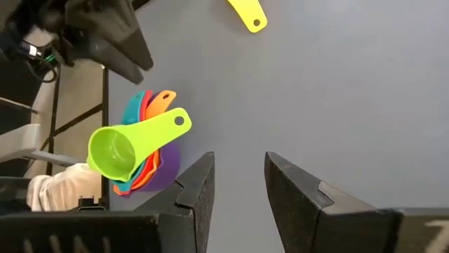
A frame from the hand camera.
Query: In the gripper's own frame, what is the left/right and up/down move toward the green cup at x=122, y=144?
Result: Left by 129 mm; down by 59 mm.
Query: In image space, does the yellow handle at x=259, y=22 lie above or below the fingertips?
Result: Above.
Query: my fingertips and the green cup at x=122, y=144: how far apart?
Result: 207 mm.
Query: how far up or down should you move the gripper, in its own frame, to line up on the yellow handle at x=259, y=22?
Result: Up by 81 mm.
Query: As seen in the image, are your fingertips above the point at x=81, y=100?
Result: No.
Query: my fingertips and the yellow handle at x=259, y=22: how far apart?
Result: 284 mm.
